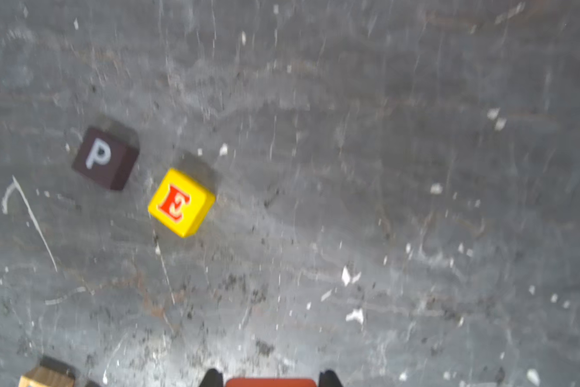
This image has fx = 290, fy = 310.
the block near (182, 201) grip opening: 3.2 cm.
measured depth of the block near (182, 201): 17.7 cm.
